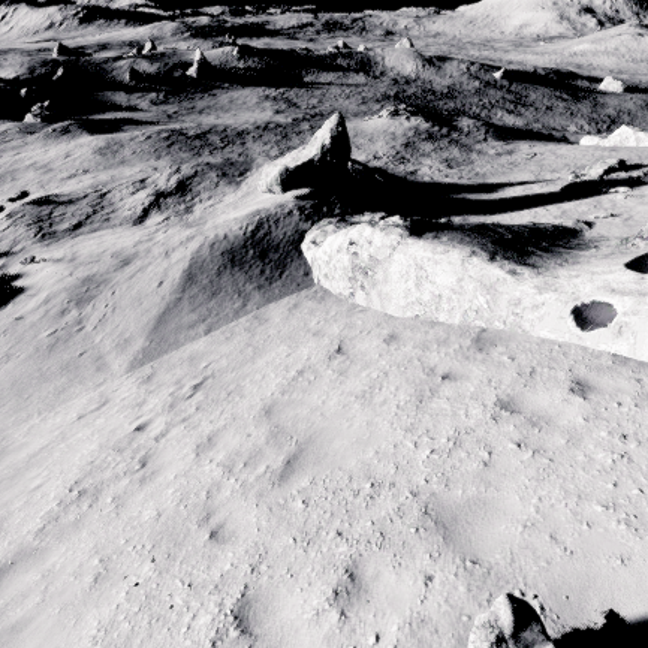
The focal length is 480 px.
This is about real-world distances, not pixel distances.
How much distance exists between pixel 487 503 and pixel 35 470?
8319 mm

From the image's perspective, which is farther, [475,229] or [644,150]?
[644,150]

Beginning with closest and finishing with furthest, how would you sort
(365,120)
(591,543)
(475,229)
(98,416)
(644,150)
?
1. (591,543)
2. (98,416)
3. (475,229)
4. (644,150)
5. (365,120)

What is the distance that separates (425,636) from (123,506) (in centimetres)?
514

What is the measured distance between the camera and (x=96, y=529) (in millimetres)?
7175

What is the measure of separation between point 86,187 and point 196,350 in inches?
910

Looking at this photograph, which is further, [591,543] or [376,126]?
[376,126]

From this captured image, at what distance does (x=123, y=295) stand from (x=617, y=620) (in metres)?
15.3

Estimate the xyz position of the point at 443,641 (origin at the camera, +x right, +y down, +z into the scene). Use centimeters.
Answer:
(100, 261, 385)

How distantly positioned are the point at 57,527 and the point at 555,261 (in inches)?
396

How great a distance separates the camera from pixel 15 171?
45.4 metres

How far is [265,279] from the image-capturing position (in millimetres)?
15304

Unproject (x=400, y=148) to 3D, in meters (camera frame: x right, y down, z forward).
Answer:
(7.36, -16.49, 44.47)

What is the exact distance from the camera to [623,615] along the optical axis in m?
3.46

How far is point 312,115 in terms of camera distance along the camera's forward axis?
2451 inches

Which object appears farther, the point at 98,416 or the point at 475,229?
the point at 475,229

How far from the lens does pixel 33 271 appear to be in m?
19.3

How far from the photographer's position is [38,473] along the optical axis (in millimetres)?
9357

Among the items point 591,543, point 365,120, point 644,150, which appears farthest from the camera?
point 365,120

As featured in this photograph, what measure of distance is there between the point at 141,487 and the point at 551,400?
6.28m

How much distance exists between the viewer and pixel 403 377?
824 centimetres

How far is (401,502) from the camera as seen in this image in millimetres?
5502

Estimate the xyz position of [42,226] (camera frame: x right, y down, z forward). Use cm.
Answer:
(-1334, -471, 2509)
